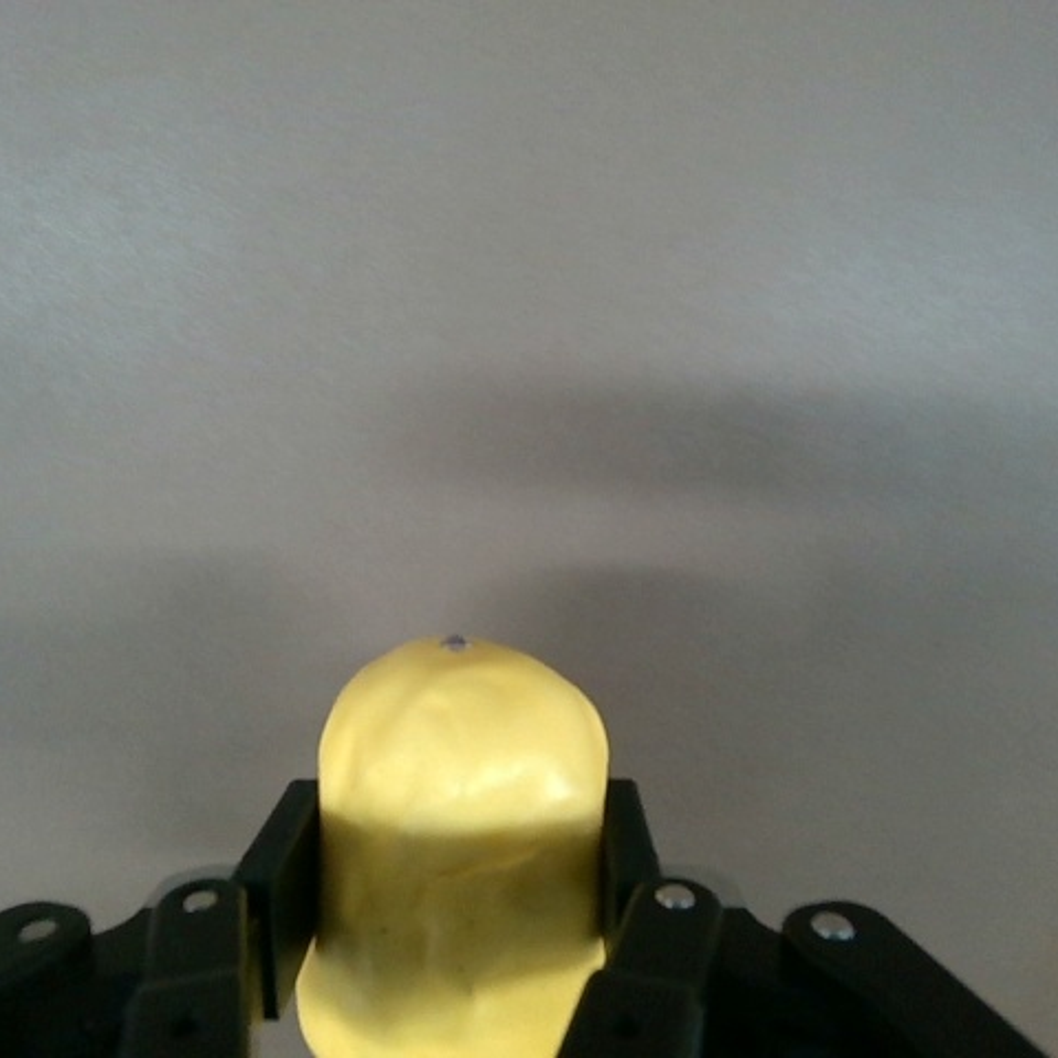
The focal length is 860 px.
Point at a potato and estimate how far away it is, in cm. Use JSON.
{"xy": [455, 851], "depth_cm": 12.8}
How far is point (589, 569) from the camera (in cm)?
25.1
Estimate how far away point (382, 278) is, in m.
0.229
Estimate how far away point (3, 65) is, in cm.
21.0
